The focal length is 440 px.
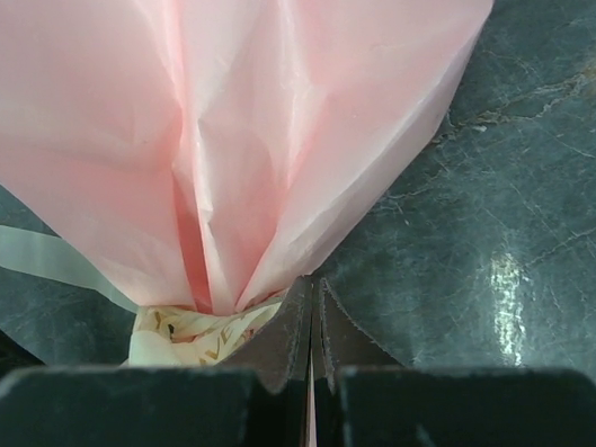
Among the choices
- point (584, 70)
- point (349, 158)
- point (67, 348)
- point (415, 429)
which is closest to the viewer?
point (415, 429)

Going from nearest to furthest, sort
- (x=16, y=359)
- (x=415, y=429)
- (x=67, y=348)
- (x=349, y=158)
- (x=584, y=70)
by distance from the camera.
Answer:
(x=415, y=429) < (x=349, y=158) < (x=584, y=70) < (x=16, y=359) < (x=67, y=348)

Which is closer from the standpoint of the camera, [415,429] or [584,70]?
[415,429]

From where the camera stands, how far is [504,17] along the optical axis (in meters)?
0.182

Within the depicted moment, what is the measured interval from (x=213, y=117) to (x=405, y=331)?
126 mm

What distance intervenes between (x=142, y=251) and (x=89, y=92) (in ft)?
0.232

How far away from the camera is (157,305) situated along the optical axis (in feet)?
0.611

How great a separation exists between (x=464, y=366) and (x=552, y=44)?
142mm

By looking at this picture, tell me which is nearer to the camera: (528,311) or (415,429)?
(415,429)

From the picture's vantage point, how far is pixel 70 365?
10.54 inches

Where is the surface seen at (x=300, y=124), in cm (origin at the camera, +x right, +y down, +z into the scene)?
(0.1, -4.0, 17.9)

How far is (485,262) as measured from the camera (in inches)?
7.39

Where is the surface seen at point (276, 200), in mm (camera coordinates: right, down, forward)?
(-9, -10, 188)

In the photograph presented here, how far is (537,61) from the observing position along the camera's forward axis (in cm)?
17.8

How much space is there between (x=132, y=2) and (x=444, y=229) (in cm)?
16.6

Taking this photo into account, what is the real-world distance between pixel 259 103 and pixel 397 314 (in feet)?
0.366

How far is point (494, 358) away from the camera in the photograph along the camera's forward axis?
0.616 feet

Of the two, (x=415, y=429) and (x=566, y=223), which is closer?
(x=415, y=429)

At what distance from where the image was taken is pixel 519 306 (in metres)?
0.183

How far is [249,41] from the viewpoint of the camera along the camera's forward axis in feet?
0.554

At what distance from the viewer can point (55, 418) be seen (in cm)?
3.3

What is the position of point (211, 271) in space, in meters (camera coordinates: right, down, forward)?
(-0.035, 0.020, 0.183)

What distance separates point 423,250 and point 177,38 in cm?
14.0
